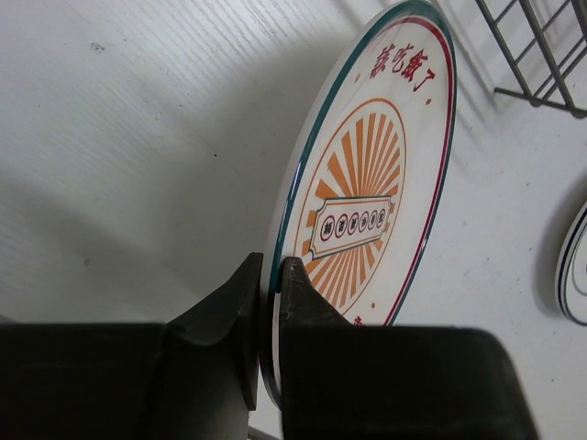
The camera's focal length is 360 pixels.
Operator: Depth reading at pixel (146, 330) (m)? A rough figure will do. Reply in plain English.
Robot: Somewhere near 0.03 m.
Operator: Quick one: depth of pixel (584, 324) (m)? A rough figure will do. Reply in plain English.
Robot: Maybe 0.36 m.
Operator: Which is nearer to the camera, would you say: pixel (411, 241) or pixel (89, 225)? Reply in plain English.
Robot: It's pixel (89, 225).
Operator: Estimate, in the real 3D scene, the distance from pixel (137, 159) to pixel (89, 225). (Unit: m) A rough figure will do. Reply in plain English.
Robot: My estimate is 0.04 m.
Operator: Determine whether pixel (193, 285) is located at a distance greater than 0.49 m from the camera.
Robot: No
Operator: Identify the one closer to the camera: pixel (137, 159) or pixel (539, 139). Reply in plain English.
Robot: That would be pixel (137, 159).
